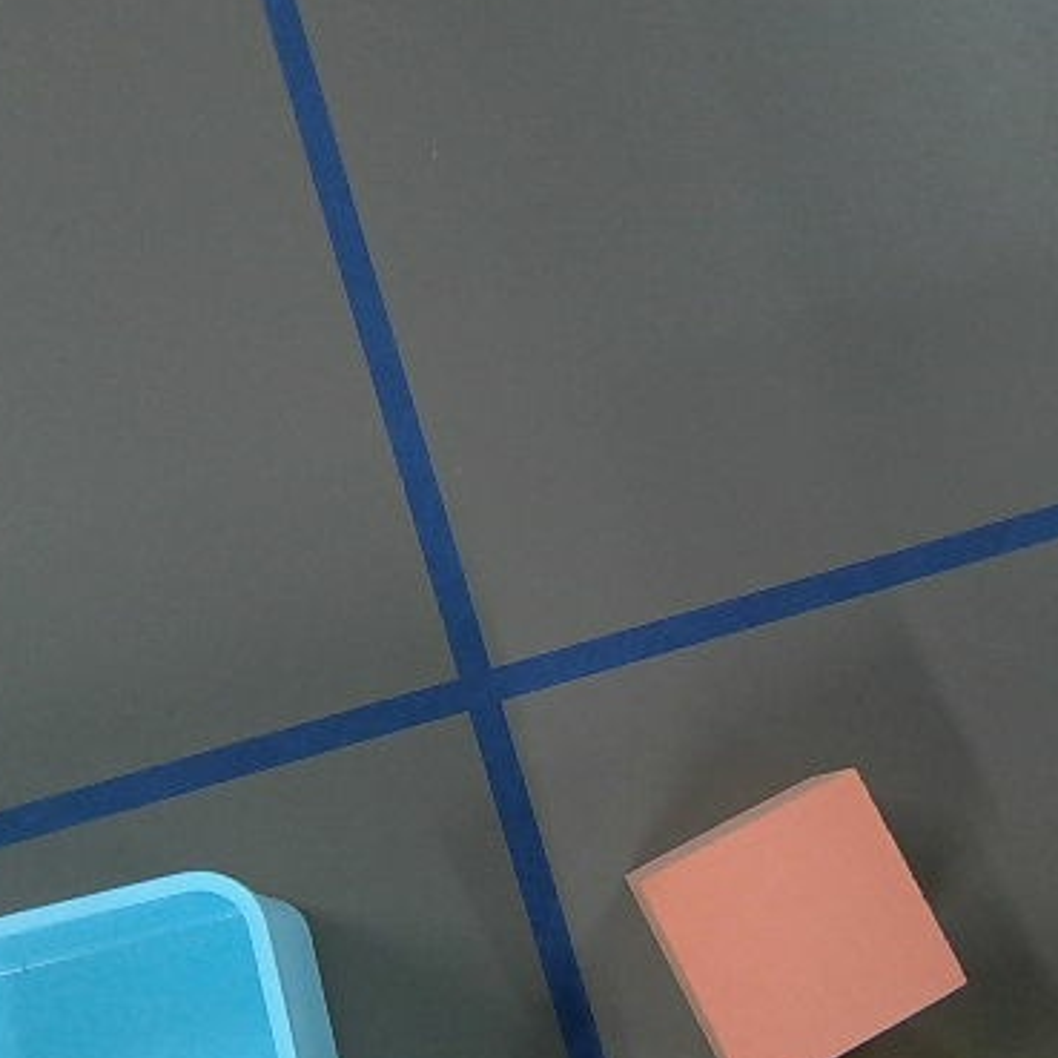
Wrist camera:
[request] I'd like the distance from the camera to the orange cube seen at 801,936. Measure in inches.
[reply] 12.9in
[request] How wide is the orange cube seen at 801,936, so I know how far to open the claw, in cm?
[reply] 6.3cm
